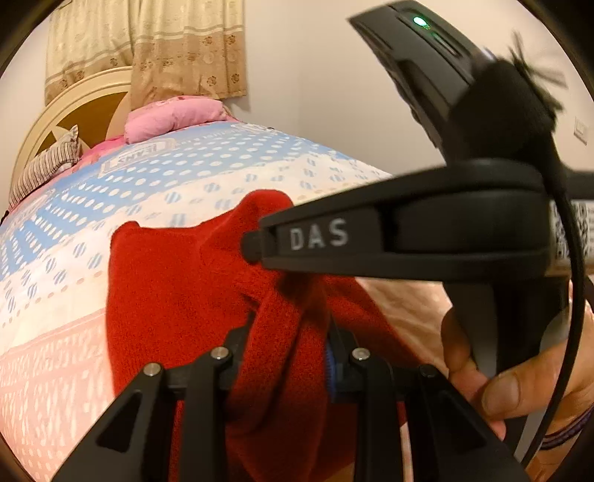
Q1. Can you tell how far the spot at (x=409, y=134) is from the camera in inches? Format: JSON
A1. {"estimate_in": 37.3}

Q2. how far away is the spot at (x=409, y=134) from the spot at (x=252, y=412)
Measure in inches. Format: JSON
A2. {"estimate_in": 50.6}

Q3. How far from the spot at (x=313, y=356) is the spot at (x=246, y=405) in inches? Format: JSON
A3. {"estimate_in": 1.2}

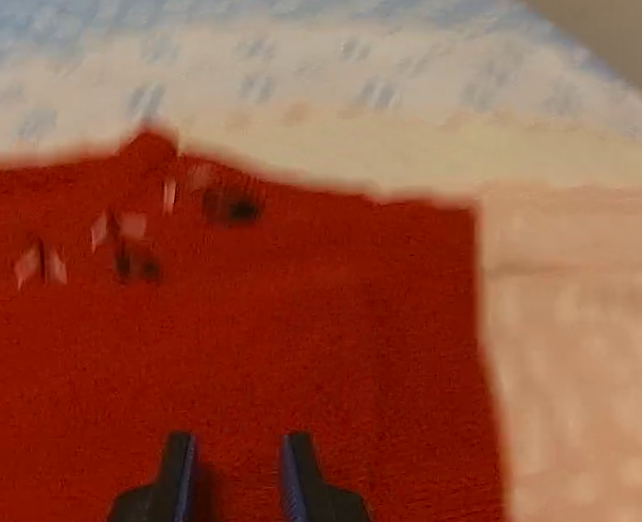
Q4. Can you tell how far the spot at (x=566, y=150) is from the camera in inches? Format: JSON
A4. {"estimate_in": 11.2}

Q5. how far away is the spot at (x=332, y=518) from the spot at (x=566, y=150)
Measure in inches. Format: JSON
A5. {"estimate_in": 10.7}

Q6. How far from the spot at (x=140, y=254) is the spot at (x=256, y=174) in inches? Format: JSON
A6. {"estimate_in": 2.7}

